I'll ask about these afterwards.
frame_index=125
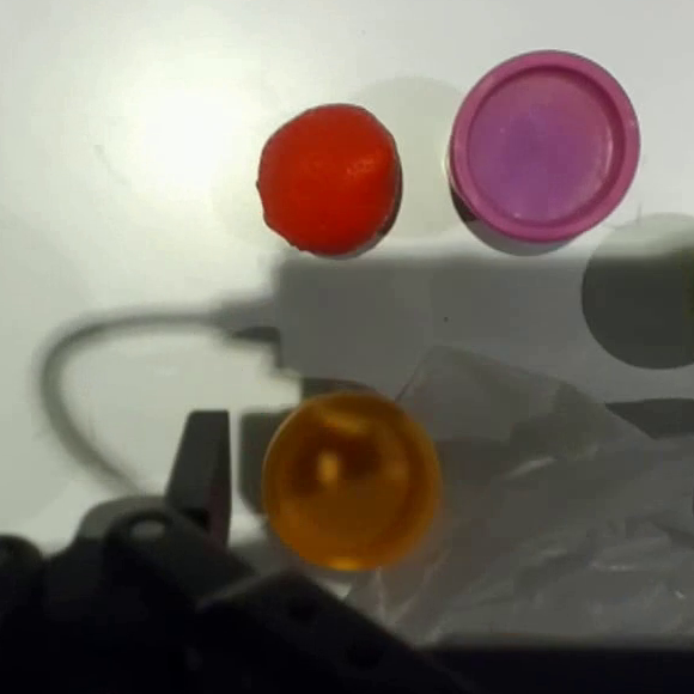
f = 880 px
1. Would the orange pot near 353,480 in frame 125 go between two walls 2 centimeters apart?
No.
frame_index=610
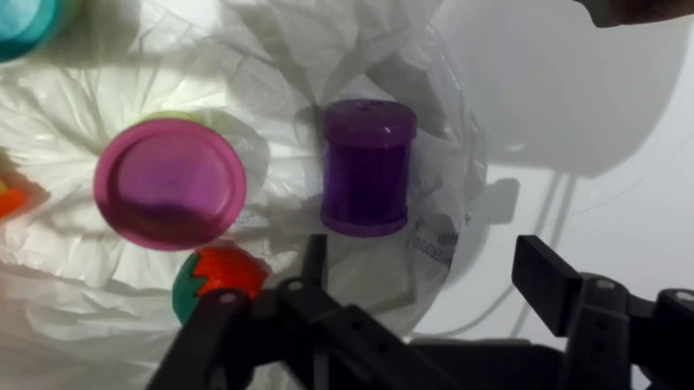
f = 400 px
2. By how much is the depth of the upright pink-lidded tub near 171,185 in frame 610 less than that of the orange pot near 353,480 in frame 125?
9.9 centimeters.
